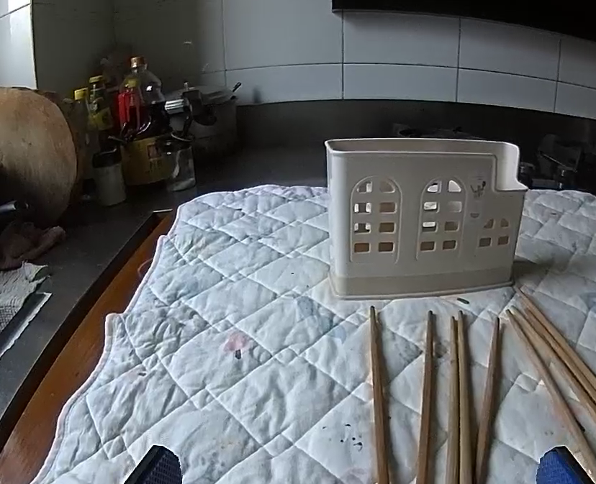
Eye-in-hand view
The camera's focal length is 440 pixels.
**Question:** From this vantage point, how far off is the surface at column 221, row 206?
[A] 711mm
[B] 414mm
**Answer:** [A] 711mm

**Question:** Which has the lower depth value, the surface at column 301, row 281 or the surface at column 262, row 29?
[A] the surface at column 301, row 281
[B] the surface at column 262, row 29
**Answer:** [A] the surface at column 301, row 281

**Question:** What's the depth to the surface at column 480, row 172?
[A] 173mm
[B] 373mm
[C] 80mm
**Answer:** [B] 373mm

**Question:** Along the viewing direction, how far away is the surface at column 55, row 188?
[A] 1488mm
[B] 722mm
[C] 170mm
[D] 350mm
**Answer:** [B] 722mm

